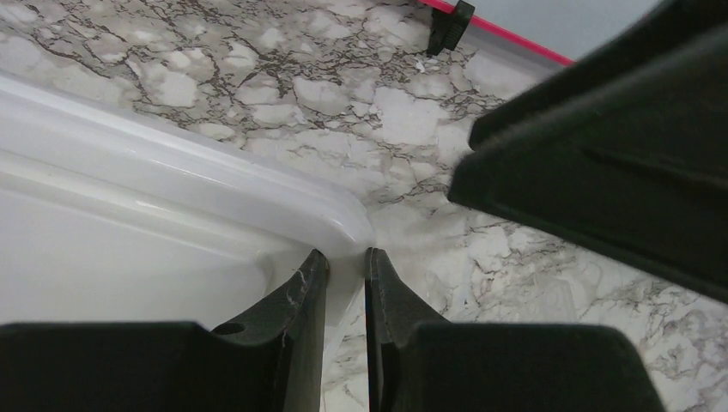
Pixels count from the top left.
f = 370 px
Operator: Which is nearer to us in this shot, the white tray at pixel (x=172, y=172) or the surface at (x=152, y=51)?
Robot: The white tray at pixel (x=172, y=172).
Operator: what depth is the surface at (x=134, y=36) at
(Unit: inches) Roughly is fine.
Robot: Approx. 8 in.
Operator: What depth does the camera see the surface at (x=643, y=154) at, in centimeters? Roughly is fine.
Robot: Approx. 8 cm.
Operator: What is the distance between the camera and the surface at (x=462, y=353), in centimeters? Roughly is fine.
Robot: Approx. 3 cm.
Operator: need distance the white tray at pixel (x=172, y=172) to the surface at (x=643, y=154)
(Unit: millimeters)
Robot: Approx. 132 mm.
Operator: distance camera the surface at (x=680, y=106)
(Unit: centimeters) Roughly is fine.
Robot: Approx. 8 cm.
